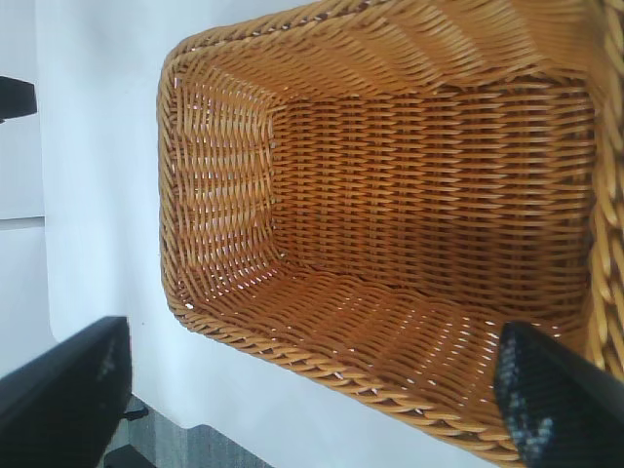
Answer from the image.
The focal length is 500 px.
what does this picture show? an empty brown woven basket on a white surface, seen from above, with two blurry dark gripper fingers at the bottom corners.
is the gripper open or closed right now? it's open, with its fingers wide apart.
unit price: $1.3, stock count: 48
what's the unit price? it's $1.3
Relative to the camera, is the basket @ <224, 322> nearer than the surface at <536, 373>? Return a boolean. False
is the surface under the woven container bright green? no, it's white.
